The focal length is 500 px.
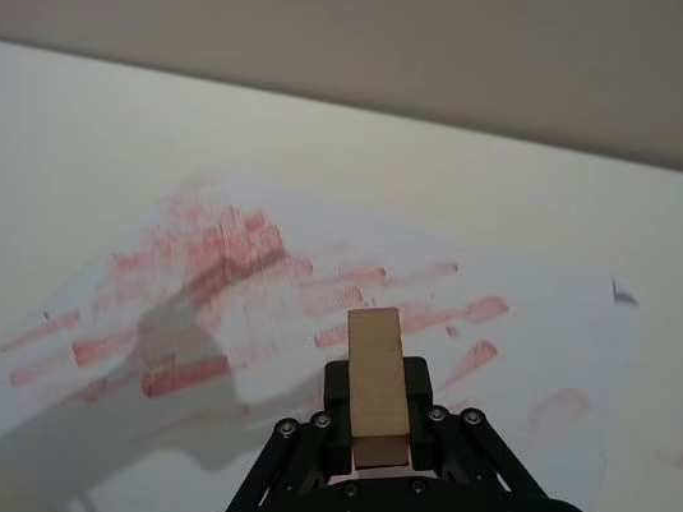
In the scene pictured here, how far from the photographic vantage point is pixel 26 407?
0.802ft

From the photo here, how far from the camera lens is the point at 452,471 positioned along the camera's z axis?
13.4cm

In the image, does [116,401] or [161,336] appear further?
[161,336]

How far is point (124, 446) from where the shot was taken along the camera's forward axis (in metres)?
0.22

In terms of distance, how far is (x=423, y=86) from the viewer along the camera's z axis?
35.1 cm

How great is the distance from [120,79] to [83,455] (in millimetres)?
361

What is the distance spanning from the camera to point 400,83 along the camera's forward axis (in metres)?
0.36

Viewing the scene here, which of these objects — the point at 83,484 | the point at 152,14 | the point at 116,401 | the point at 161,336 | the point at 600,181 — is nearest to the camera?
the point at 83,484

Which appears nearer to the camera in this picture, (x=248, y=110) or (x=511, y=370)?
(x=511, y=370)

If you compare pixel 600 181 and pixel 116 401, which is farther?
pixel 600 181

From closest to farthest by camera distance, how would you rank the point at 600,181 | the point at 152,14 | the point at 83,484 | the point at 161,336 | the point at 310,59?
the point at 83,484 < the point at 161,336 < the point at 600,181 < the point at 310,59 < the point at 152,14

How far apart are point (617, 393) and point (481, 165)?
16.4 cm

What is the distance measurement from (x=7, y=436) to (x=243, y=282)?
0.13m

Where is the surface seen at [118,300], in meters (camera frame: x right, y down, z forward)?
(-0.124, 0.025, 0.284)

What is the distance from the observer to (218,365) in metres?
0.25

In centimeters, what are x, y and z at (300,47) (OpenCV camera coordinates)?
(-3.1, -15.8, 37.9)

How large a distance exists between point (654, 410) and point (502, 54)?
8.59 inches

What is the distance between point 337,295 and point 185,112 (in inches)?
9.37

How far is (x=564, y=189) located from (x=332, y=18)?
196 millimetres

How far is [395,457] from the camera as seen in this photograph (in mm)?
150

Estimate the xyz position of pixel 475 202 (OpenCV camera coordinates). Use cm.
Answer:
(8.2, -3.3, 30.2)

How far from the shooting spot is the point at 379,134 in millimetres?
359

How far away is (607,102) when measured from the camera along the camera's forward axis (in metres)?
0.29
